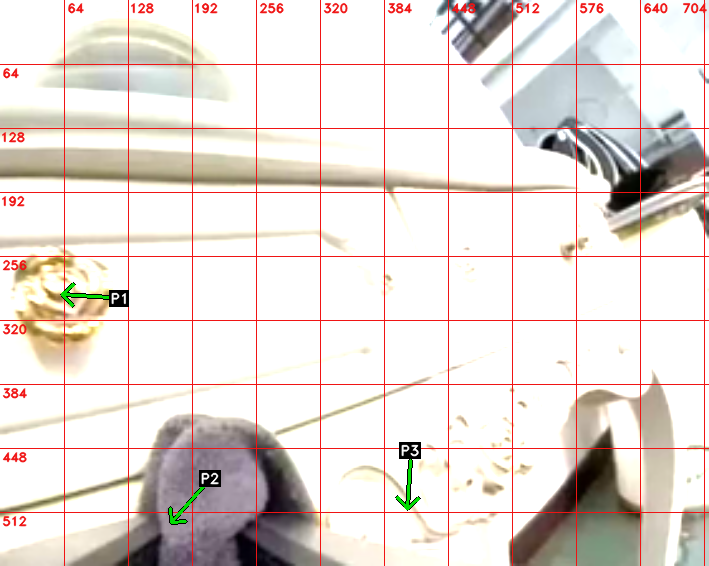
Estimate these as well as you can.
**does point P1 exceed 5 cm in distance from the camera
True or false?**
True

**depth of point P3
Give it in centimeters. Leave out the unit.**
15.9

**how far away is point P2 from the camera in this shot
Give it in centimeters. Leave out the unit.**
7.4

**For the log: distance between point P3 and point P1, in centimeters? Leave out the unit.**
16.6

